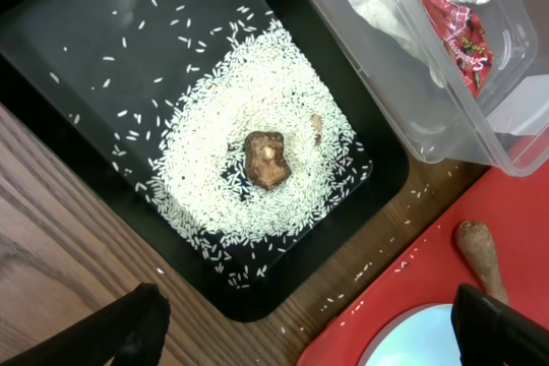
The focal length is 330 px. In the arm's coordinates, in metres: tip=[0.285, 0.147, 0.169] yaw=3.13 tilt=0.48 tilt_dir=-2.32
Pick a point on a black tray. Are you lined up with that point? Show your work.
Black tray: at (247, 304)
Going straight down, the gripper lands at: (235, 202)
Offset right in the picture ≈ 0.006 m
Offset up in the picture ≈ -0.080 m
Picture right, in the arm's axes = (cos(yaw), sin(yaw)) = (cos(3.13), sin(3.13)) = (-1.000, 0.012)
Picture up, in the arm's axes = (-sin(yaw), cos(yaw)) = (-0.012, -1.000)
Move = offset right * picture right + offset up * picture up = 0.006 * (-1.000, 0.012) + (-0.080) * (-0.012, -1.000) = (-0.005, 0.080) m
Goal = tip + move = (0.285, 0.147) + (-0.005, 0.080) = (0.280, 0.227) m
Length of the move = sqrt((-0.005)^2 + 0.080^2) = 0.080 m
Lined up (within 0.02 m)? 0.080 >= 0.02, so no
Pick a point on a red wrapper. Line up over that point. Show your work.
Red wrapper: at (453, 18)
Going straight down, the gripper lands at: (235, 202)
Offset right in the picture ≈ 0.177 m
Offset up in the picture ≈ 0.153 m
Picture right, in the arm's axes = (cos(yaw), sin(yaw)) = (cos(3.13), sin(3.13)) = (-1.000, 0.012)
Picture up, in the arm's axes = (-sin(yaw), cos(yaw)) = (-0.012, -1.000)
Move = offset right * picture right + offset up * picture up = 0.177 * (-1.000, 0.012) + 0.153 * (-0.012, -1.000) = (-0.179, -0.151) m
Goal = tip + move = (0.285, 0.147) + (-0.179, -0.151) = (0.106, -0.004) m
Length of the move = sqrt((-0.179)^2 + (-0.151)^2) = 0.234 m
Already lined up (within 0.02 m)? 0.234 >= 0.02, so no
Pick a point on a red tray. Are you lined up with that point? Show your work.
Red tray: at (539, 209)
Going straight down, the gripper lands at: (235, 202)
Offset right in the picture ≈ 0.351 m
Offset up in the picture ≈ -0.026 m
Picture right, in the arm's axes = (cos(yaw), sin(yaw)) = (cos(3.13), sin(3.13)) = (-1.000, 0.012)
Picture up, in the arm's axes = (-sin(yaw), cos(yaw)) = (-0.012, -1.000)
Move = offset right * picture right + offset up * picture up = 0.351 * (-1.000, 0.012) + (-0.026) * (-0.012, -1.000) = (-0.351, 0.030) m
Goal = tip + move = (0.285, 0.147) + (-0.351, 0.030) = (-0.066, 0.177) m
Length of the move = sqrt((-0.351)^2 + 0.030^2) = 0.352 m
Lined up (within 0.02 m)? 0.352 >= 0.02, so no
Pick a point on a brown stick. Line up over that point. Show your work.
Brown stick: at (474, 238)
Going straight down, the gripper lands at: (235, 202)
Offset right in the picture ≈ 0.225 m
Offset up in the picture ≈ -0.042 m
Picture right, in the arm's axes = (cos(yaw), sin(yaw)) = (cos(3.13), sin(3.13)) = (-1.000, 0.012)
Picture up, in the arm's axes = (-sin(yaw), cos(yaw)) = (-0.012, -1.000)
Move = offset right * picture right + offset up * picture up = 0.225 * (-1.000, 0.012) + (-0.042) * (-0.012, -1.000) = (-0.224, 0.045) m
Goal = tip + move = (0.285, 0.147) + (-0.224, 0.045) = (0.061, 0.192) m
Length of the move = sqrt((-0.224)^2 + 0.045^2) = 0.228 m
Already lined up (within 0.02 m)? 0.228 >= 0.02, so no
